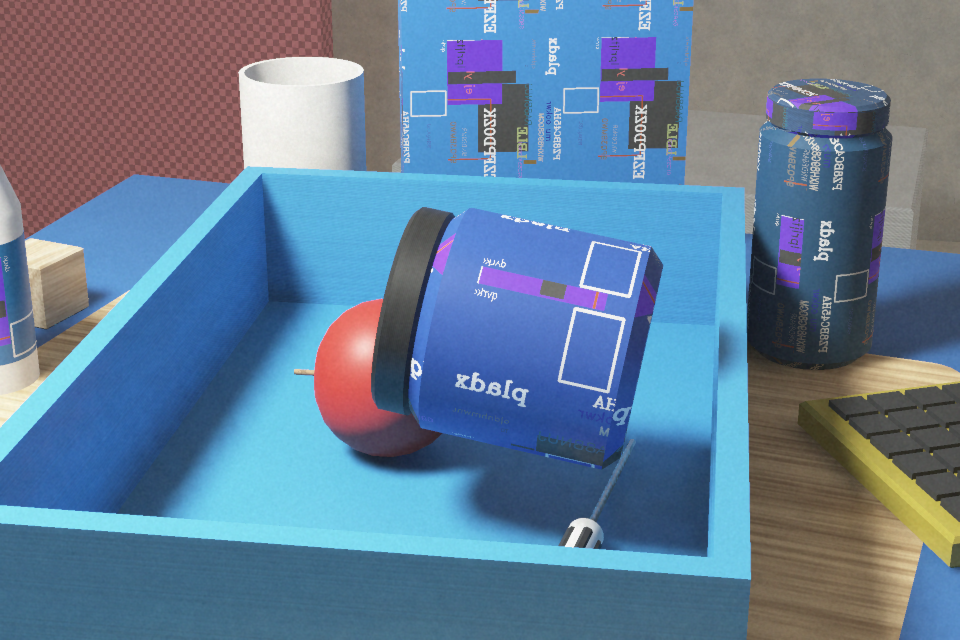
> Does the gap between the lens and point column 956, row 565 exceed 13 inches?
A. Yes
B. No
A
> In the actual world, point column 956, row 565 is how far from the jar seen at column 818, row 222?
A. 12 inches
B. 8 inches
B
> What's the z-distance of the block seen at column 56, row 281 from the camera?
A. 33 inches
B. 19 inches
A
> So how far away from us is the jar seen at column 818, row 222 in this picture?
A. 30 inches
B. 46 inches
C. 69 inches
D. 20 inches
A
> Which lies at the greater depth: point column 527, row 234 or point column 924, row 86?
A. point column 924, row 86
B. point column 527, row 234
A
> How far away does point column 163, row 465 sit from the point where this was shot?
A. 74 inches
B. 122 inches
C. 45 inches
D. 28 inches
D
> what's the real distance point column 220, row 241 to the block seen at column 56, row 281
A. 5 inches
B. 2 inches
A
